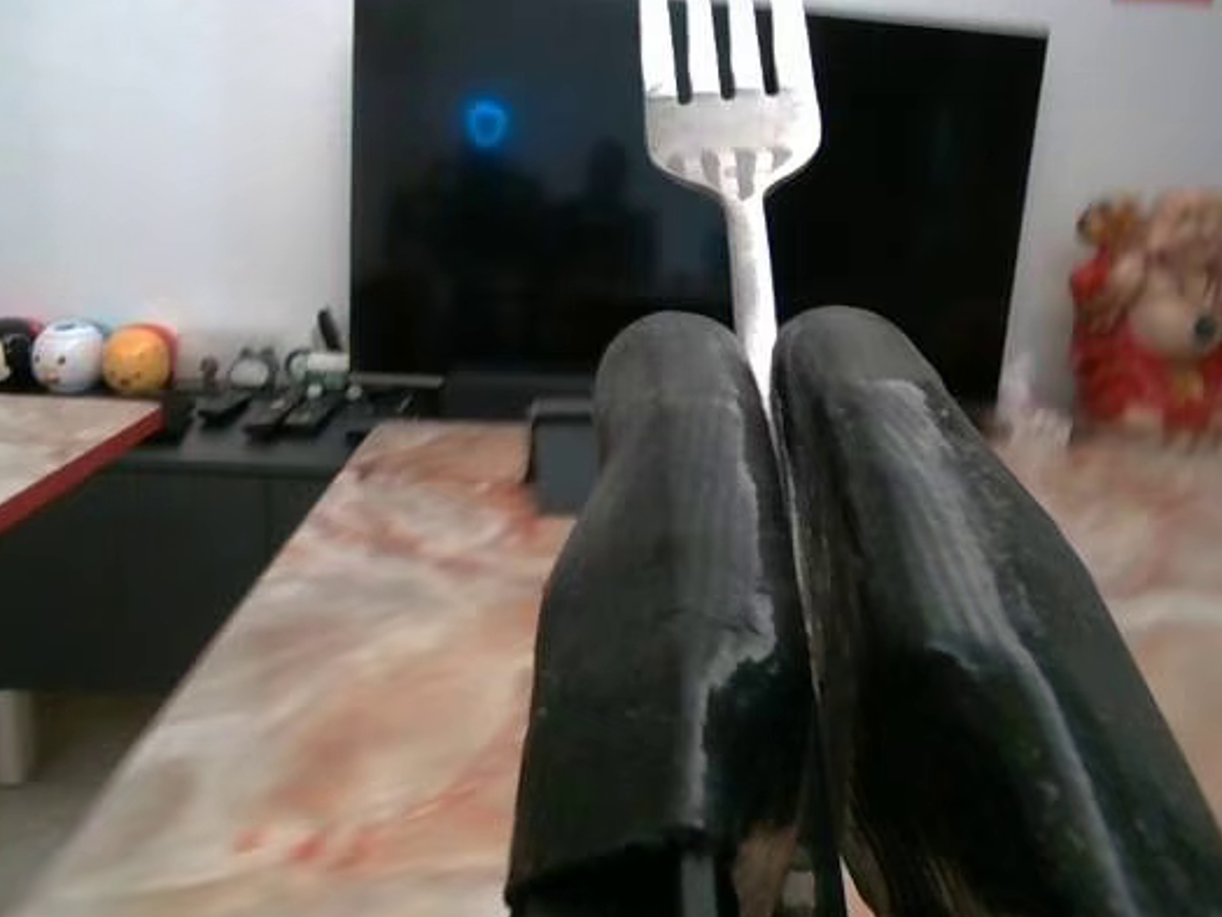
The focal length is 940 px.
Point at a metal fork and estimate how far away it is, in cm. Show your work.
Pixel: (731, 148)
Edges: (650, 147), (819, 134)
Apparent size = sqrt((819 - 650)^2 + (147 - 134)^2) = 169 px
Real size: about 2.3 cm
Depth = focal length * real size / apparent size = 940 * 2.3 / 169 = 12.8 cm
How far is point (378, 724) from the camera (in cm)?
40.2
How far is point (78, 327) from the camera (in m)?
1.476
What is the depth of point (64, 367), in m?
1.451
